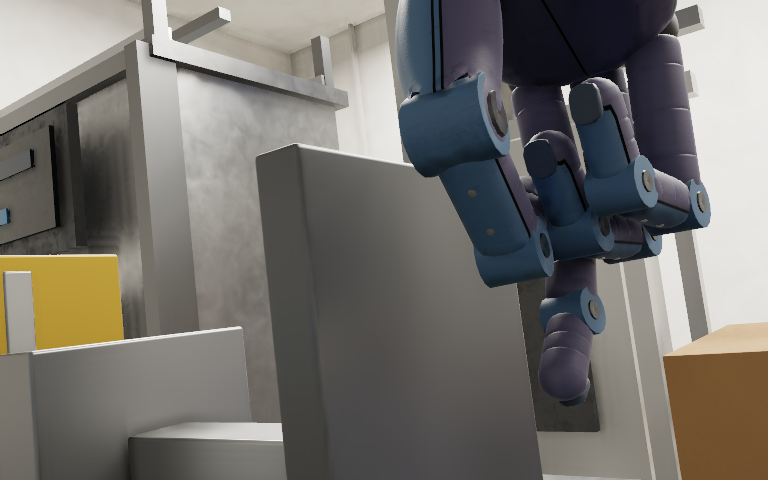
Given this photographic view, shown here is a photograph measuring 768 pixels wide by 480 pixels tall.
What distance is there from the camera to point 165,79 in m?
1.982

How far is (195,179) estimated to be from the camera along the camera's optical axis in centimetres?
203.9

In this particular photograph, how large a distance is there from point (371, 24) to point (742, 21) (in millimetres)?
3670

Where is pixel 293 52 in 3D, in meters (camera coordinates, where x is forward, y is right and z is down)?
(8.066, -1.076, -2.230)

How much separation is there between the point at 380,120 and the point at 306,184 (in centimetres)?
721.4

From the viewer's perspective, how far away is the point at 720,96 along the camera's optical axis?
17.448 ft

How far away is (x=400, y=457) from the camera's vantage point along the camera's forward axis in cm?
20.7

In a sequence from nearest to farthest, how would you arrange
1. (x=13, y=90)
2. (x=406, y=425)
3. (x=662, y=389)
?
1. (x=406, y=425)
2. (x=662, y=389)
3. (x=13, y=90)

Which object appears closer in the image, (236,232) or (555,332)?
(555,332)

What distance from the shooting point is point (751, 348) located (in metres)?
1.447

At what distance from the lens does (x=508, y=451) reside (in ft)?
0.857

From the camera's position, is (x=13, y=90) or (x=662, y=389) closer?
(x=662, y=389)

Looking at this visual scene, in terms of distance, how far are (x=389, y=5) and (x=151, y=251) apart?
122.6cm

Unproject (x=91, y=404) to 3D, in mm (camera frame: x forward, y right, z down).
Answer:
(307, -132, 74)

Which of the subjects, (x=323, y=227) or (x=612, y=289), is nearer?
(x=323, y=227)

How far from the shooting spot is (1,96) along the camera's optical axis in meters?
5.287

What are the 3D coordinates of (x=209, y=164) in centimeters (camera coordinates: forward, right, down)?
(209.1, -53.8, -23.3)

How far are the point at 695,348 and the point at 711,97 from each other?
14.562ft

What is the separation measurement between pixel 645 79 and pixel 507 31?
0.044 metres

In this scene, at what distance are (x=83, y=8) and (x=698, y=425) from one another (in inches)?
241.08

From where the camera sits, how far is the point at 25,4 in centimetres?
555.9

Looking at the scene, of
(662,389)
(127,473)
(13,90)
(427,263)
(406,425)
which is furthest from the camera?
(13,90)

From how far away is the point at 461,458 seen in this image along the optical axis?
0.234 metres
